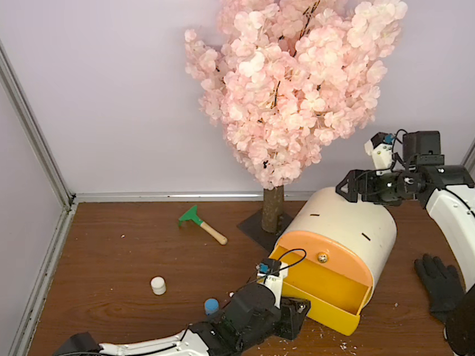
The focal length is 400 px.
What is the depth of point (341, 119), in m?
0.690
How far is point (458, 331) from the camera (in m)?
0.565
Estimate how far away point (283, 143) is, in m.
0.749
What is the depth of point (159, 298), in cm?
101.3
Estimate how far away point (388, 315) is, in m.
0.975
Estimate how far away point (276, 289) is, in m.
0.748
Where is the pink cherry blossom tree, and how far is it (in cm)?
(276, 100), 68.4 cm
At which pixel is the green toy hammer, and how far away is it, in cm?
(193, 213), 115.0 cm
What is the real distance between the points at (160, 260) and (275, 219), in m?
0.333
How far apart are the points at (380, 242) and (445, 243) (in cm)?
21.7
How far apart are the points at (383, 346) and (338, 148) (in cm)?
46.2
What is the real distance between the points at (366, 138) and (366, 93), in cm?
10.8
